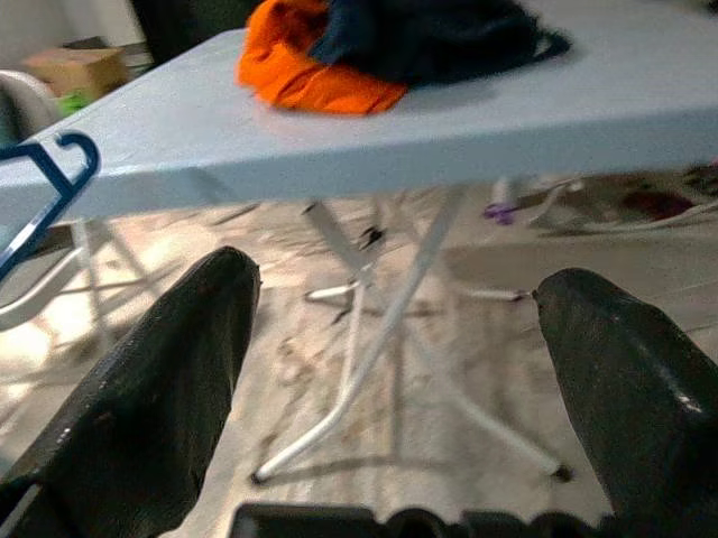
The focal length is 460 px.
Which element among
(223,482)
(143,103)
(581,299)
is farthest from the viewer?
(223,482)

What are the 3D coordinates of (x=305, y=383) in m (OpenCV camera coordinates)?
(-0.126, 0.287, 1.090)

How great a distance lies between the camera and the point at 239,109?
0.48m

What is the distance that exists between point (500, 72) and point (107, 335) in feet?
3.13

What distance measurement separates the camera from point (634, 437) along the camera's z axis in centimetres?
7.0

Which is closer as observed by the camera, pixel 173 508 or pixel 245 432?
pixel 173 508

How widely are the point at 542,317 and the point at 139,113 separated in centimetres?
55.9

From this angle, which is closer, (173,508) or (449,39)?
(173,508)

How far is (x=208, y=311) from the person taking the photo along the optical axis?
0.07 metres

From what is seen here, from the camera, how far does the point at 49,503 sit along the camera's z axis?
0.05 metres

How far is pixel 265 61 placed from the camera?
1.481 feet

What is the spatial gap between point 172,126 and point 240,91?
106 mm

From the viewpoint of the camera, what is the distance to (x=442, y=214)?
59.3cm

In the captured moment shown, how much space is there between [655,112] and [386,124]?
7.83 inches

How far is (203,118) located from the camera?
478 mm

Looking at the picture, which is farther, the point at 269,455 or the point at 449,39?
the point at 269,455

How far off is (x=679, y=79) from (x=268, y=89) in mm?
355

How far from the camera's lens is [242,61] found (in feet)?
1.57

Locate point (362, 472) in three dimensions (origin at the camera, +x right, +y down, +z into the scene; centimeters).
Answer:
(0.9, 40.9, 89.1)

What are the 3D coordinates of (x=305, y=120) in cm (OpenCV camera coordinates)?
(-4.9, -13.3, 42.0)

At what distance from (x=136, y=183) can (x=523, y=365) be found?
2.966ft

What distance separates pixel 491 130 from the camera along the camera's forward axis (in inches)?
13.64

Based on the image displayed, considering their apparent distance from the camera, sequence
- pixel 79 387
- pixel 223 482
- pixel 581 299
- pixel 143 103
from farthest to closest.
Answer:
pixel 223 482
pixel 143 103
pixel 581 299
pixel 79 387
